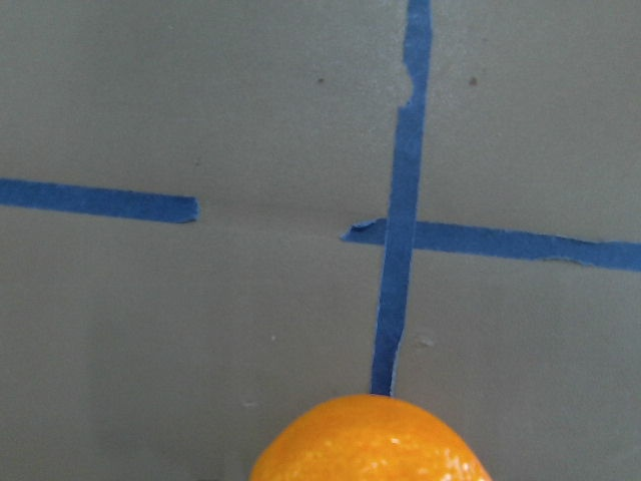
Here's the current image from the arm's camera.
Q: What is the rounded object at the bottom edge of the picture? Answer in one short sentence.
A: It looks like an orange.
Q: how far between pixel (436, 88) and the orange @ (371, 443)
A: 4.8 inches
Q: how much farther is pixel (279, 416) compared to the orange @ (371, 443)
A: 1.7 inches
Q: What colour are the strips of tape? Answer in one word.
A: Blue
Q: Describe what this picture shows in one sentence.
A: A grey surface is marked with crossing strips of blue tape, and a shiny orange fruit is partly in view at the bottom.
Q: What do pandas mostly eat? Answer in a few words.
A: Mostly bamboo
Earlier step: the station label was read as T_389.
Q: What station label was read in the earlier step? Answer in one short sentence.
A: The station label was T_389.
